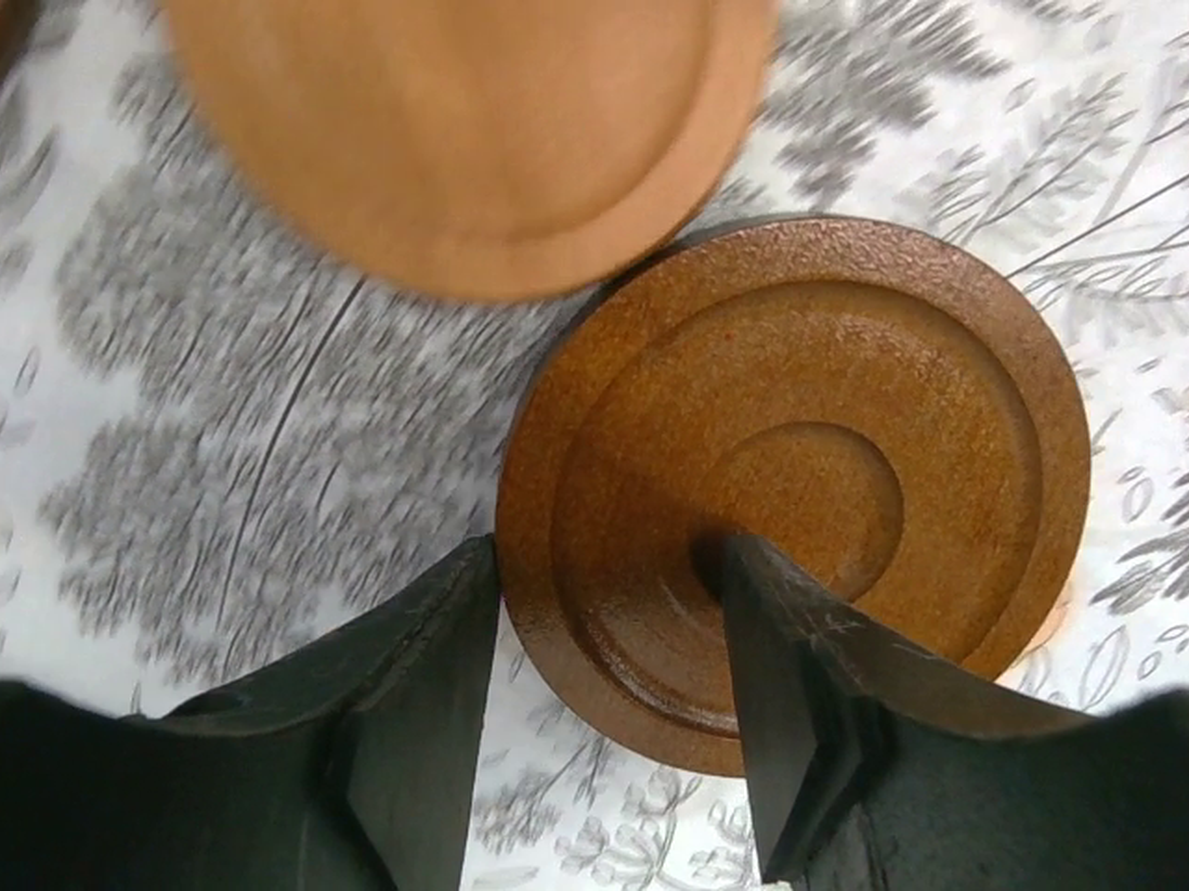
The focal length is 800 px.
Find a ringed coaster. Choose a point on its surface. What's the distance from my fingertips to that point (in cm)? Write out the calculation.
Where the fingertips would meet: at (621, 554), depth ≈ 14.9 cm
Ringed coaster: at (483, 140), depth ≈ 12.2 cm
Ahead = object depth - fingertip depth = 12.2 - 14.9 = -2.7 cm
Right of the fingertips ≈ -2.1 cm
Down from the fingertips ≈ -6.7 cm
Straight-line distance = √(ahead² + right² + down²) = √((-2.7)² + (-2.1)² + (-6.7)²) = 7.5 cm
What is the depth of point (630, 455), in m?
0.140
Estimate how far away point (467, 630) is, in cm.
10.6
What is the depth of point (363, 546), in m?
0.148
